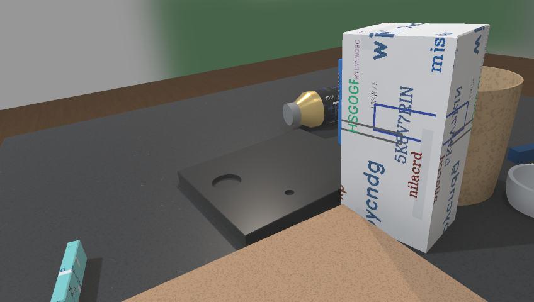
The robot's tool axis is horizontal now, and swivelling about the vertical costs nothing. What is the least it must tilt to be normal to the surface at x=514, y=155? ~0 deg
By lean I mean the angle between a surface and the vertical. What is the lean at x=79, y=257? ~0 deg
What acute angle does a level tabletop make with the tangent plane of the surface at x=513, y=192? ~84 deg
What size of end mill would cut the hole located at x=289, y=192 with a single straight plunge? ~1 centimeter
